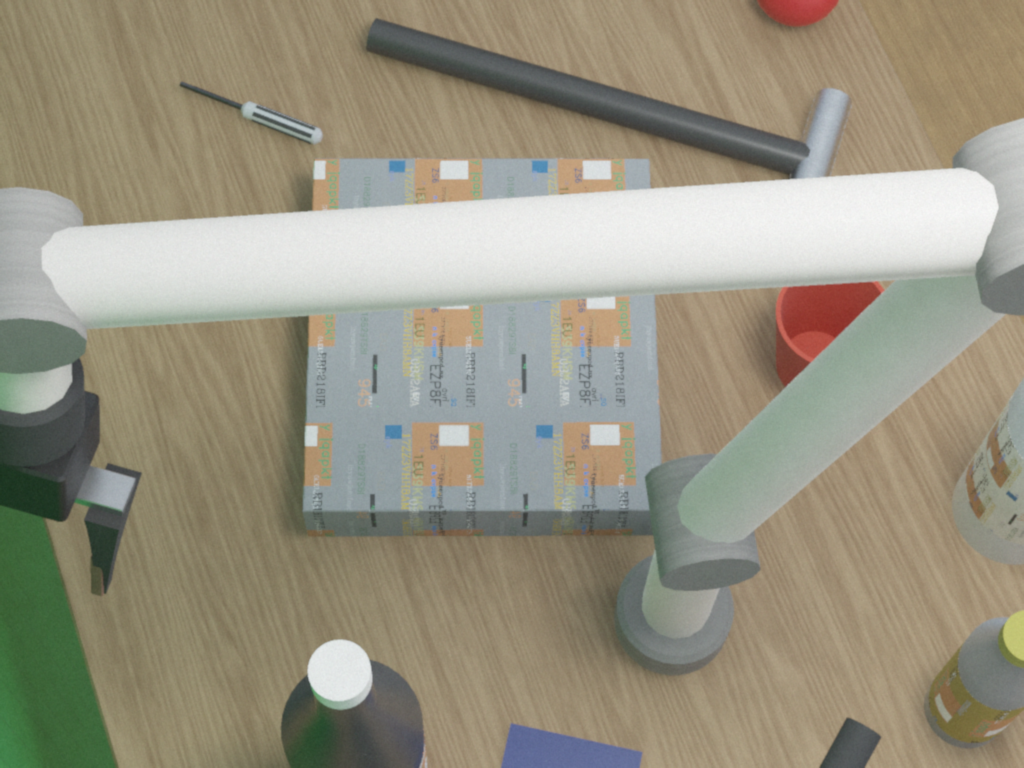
Question: More than 2 meters between the camera and the screwdriver seen at (267, 117)?
Answer: no

Question: Which object, the bottle seen at (352, 714) or the box seen at (480, 385), has more distance to the camera?
Answer: box

Question: For this image, is the hammer seen at (626, 103) less than 0.7 meters away from the camera?
Answer: no

Question: please estimate depth for the spot at pixel (315, 477)
Answer in metres. Leave out the unit.
Answer: 1.29

